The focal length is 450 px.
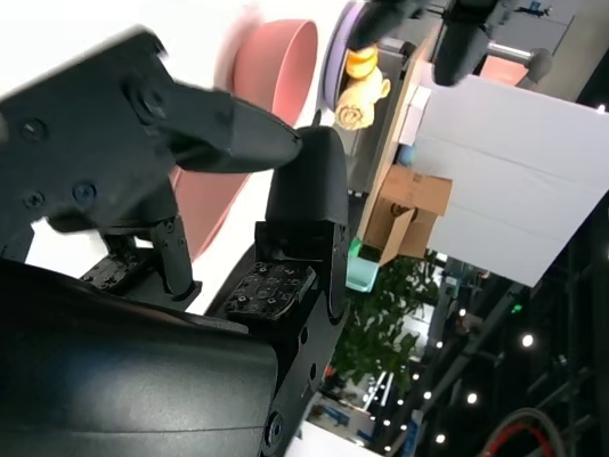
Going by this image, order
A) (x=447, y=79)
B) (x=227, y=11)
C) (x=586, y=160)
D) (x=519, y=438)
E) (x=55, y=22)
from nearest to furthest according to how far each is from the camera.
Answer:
1. (x=55, y=22)
2. (x=447, y=79)
3. (x=227, y=11)
4. (x=586, y=160)
5. (x=519, y=438)

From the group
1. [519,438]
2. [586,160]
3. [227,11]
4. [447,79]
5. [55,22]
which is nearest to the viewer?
[55,22]

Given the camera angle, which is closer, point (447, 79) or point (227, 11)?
point (447, 79)

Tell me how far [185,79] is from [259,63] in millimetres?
88

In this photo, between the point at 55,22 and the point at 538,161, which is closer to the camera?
the point at 55,22

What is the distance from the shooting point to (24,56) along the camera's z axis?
22.0cm

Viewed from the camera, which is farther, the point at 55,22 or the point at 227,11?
the point at 227,11

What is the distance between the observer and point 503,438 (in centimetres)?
380.2

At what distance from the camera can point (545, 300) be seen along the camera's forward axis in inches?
156.99

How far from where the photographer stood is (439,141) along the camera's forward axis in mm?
1725

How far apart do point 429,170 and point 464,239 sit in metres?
0.347

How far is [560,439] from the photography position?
10.242ft

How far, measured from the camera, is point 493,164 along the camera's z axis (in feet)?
5.538

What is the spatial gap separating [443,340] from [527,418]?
41.51 inches

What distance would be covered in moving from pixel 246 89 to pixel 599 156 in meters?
1.505

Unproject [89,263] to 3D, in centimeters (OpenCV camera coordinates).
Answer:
(-16.3, 2.7, 33.3)

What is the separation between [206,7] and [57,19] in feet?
0.515

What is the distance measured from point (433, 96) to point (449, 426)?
3.885m

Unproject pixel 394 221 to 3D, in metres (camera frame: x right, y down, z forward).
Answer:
(0.358, -0.027, 1.828)

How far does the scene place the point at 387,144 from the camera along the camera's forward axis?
1576mm

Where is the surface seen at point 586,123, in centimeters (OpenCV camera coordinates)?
(92.1, -34.2, 149.9)

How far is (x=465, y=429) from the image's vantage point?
14.593 ft

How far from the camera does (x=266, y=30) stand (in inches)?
17.11
